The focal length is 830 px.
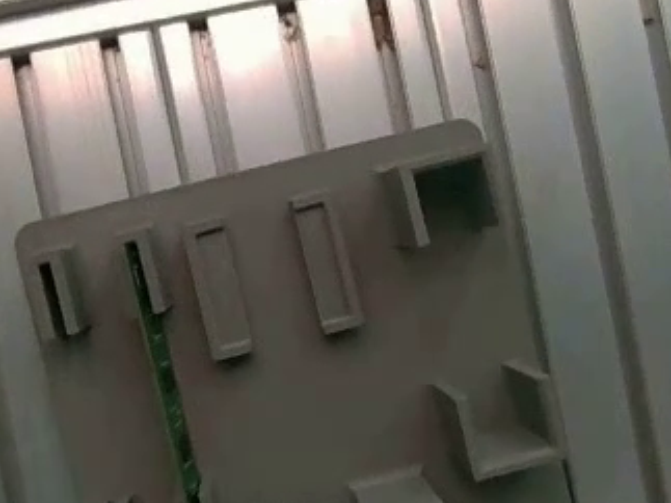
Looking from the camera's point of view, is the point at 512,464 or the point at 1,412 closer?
the point at 512,464

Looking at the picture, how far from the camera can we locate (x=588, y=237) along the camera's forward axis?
376mm

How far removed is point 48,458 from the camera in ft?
1.151

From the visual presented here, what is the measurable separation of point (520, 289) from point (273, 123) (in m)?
0.129

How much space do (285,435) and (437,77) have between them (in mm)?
170

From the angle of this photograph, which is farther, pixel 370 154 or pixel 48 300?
pixel 370 154

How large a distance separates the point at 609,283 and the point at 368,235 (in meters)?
0.112

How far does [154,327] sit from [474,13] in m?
0.199

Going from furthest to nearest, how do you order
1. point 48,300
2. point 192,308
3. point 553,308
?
point 553,308
point 192,308
point 48,300

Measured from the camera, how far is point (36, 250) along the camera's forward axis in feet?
1.085

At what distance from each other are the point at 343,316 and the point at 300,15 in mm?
133

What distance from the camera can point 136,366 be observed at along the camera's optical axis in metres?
0.349

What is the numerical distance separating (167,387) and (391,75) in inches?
6.63

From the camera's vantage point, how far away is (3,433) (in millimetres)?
351

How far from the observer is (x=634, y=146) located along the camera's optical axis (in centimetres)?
37.9

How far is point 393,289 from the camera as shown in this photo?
36.0cm

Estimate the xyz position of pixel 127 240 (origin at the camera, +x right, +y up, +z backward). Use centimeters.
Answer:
(-8.3, 0.5, -32.4)

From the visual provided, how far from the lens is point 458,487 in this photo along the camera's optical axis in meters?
0.366

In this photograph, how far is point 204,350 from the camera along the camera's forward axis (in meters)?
0.351

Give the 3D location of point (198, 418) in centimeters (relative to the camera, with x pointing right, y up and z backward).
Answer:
(-5.9, -7.2, -35.2)

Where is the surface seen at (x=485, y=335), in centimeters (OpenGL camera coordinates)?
(6.3, -3.6, -36.5)

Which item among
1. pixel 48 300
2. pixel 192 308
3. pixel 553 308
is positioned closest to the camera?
pixel 48 300
